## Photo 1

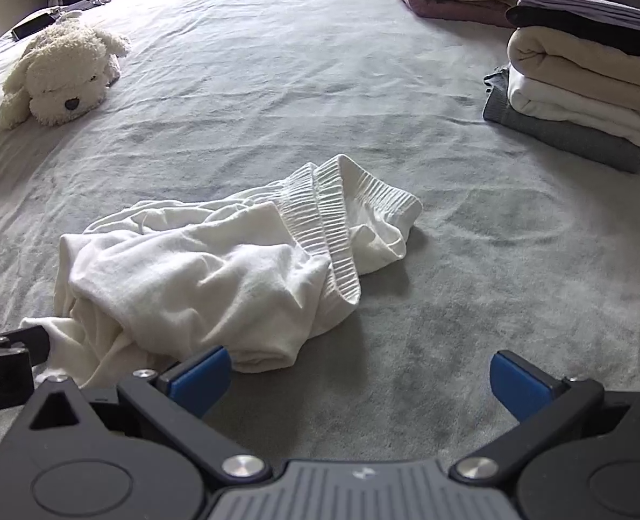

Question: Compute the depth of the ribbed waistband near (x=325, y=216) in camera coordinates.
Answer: 262 millimetres.

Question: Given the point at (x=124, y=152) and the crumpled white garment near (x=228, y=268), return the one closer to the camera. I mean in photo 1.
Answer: The crumpled white garment near (x=228, y=268).

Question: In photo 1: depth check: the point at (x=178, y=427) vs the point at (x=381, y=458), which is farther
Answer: The point at (x=381, y=458).

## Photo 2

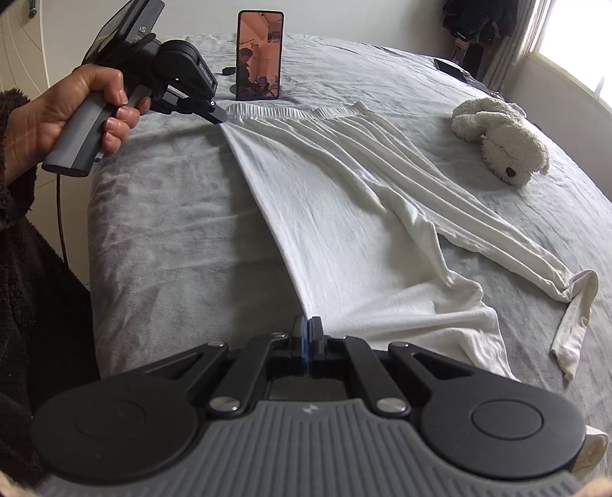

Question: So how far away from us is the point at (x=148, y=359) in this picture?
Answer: 154 millimetres.

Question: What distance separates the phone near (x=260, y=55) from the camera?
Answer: 379 millimetres.

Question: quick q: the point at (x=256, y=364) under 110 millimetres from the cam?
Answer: Yes.

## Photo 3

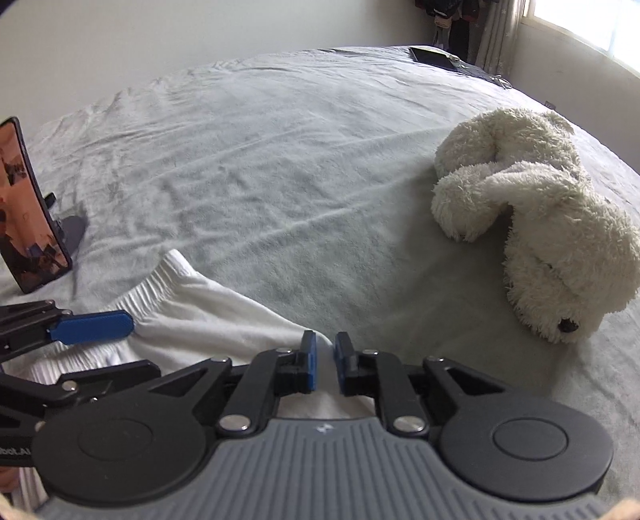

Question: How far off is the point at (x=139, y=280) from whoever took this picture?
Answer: 200 millimetres.

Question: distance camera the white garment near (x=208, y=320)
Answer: 164 millimetres.

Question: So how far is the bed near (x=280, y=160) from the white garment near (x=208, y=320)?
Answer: 210 millimetres.

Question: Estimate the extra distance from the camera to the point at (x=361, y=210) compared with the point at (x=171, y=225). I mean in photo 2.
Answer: 44 millimetres.

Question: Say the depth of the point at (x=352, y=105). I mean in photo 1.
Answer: 418 millimetres.

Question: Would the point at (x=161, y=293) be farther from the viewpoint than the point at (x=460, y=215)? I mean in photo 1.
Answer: No.

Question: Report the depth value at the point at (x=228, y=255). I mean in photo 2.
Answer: 218 millimetres.

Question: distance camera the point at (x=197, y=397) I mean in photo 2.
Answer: 62 millimetres.

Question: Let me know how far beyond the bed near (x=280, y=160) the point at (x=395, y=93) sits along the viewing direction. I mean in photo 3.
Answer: 226 millimetres.

